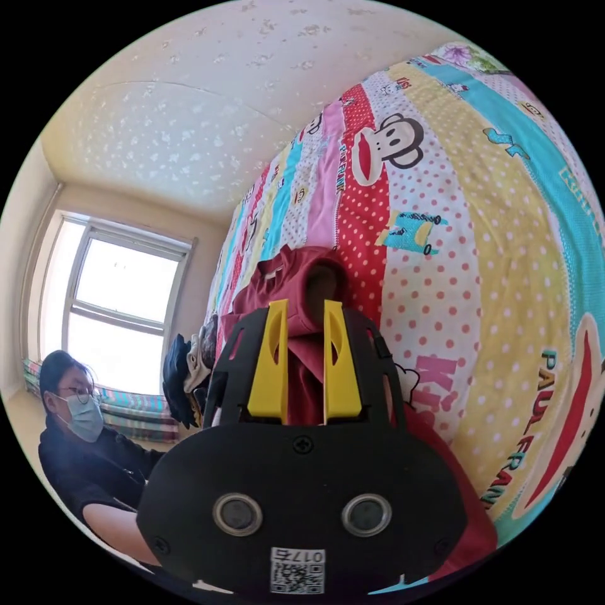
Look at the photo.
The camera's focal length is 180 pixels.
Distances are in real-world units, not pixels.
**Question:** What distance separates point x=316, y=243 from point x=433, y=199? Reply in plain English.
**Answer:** roughly 227 millimeters

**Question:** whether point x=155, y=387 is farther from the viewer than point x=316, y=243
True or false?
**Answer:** True

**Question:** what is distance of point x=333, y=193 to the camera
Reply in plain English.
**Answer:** Depth: 323 millimeters.

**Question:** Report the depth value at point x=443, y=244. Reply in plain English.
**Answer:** That's 146 millimeters.

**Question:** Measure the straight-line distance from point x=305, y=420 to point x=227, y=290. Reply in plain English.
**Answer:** Estimated: 786 millimeters.

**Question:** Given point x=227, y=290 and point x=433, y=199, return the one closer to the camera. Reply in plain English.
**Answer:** Point x=433, y=199 is closer to the camera.

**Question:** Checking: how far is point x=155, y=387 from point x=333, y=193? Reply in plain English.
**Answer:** Estimated: 2314 millimeters.

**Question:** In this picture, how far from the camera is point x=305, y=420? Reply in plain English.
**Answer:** The depth is 206 millimeters.

